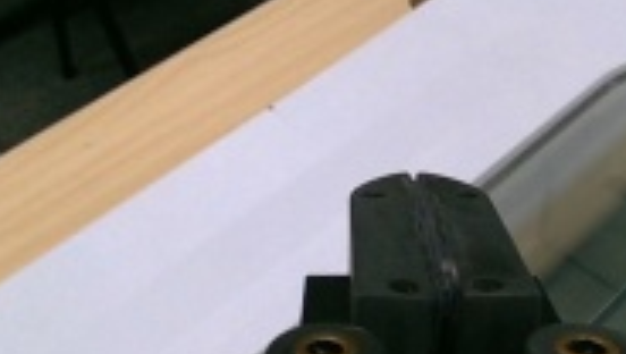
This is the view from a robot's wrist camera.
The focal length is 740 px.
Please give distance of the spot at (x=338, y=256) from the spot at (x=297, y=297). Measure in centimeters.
Around 2.4 centimeters.
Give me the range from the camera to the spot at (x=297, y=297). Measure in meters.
Around 0.276 meters.
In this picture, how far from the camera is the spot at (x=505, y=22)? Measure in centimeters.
Around 37.7 centimeters.
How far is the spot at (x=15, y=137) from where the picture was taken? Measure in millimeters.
Around 1420 millimeters.
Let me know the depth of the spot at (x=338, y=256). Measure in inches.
Around 11.3 inches.
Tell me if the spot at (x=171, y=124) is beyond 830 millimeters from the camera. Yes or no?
No.
